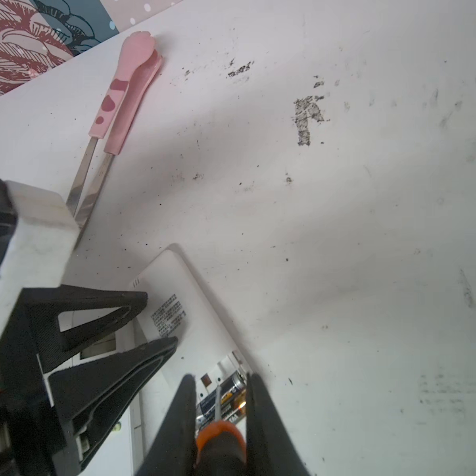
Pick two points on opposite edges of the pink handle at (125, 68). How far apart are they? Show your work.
True size ≈ 12.3 cm
Edge pixels: (88, 133), (147, 31)
Size in pixels = √((147 − 88)² + (133 − 31)²) = 118 px
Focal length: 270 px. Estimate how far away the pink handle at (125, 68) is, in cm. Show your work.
Distance from the camera = focal length × true size / size in pixels = 270 × 12.3 / 118 = 28.1 cm
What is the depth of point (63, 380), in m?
0.12
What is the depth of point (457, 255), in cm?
16.5
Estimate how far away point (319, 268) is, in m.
0.19
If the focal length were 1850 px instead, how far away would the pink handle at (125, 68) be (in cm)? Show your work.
Distance from the camera = focal length × true size / size in pixels = 1850 × 12.3 / 118 = 192.8 cm
